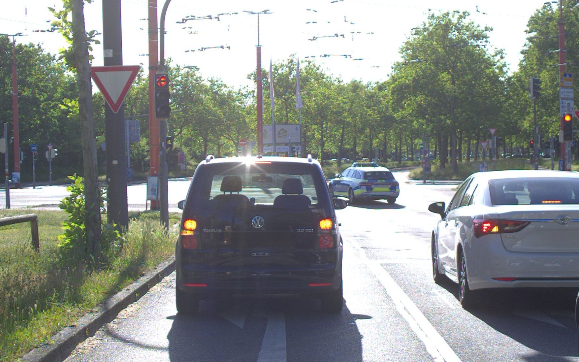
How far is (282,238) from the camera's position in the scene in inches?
438

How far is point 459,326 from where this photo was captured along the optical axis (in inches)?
424

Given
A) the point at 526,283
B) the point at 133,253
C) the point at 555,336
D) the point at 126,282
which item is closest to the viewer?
the point at 555,336

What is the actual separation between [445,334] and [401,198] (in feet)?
113

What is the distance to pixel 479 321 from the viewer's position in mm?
11135

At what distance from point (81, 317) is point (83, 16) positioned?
19.8 feet

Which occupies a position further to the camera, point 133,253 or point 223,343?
point 133,253

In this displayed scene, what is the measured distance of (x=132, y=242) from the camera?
16985mm

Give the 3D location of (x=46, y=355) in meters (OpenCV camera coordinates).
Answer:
(-1.82, 1.29, 8.42)

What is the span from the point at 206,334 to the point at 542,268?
3.37 meters

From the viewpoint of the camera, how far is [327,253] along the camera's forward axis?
11.2 m

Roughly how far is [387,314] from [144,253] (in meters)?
5.55

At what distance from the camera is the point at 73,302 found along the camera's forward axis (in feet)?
36.4

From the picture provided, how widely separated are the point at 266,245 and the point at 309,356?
7.04ft

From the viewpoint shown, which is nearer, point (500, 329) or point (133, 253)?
point (500, 329)

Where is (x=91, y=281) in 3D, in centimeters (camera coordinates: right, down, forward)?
(-215, 109, 1221)

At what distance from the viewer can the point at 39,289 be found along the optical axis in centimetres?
1117

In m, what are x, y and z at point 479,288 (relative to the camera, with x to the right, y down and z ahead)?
(1.96, 1.10, 11.66)

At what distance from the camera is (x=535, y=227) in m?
11.2

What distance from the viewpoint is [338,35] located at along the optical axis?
33263 millimetres

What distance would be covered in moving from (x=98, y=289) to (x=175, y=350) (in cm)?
279

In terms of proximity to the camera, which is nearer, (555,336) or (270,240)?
(555,336)

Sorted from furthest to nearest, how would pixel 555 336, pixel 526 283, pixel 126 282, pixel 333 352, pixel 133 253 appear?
pixel 133 253, pixel 126 282, pixel 526 283, pixel 555 336, pixel 333 352
